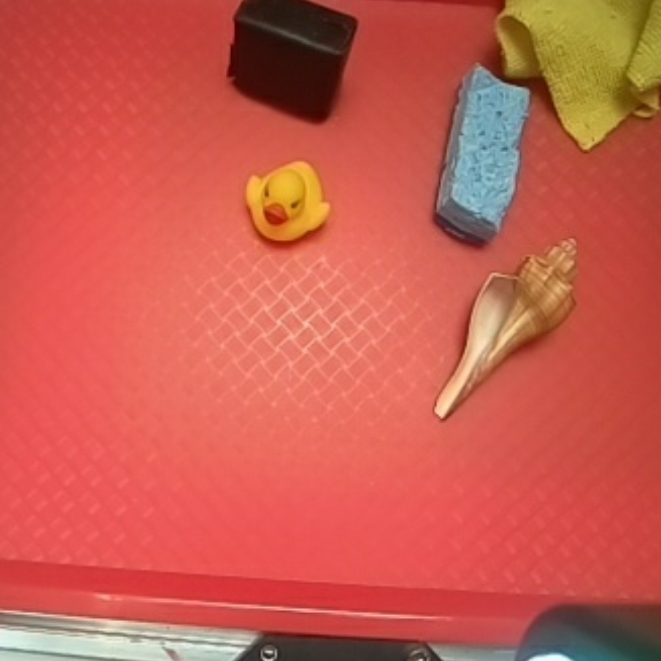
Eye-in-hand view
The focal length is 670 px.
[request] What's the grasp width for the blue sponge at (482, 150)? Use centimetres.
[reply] 3.0 centimetres
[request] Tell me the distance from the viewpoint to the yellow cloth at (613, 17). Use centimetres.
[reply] 26.9 centimetres
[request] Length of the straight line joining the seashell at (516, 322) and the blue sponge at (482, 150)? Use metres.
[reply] 0.074 metres
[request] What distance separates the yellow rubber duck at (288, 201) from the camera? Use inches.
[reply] 10.7 inches
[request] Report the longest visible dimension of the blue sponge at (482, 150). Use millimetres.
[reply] 71 millimetres
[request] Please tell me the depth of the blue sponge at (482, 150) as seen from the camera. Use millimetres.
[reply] 273 millimetres
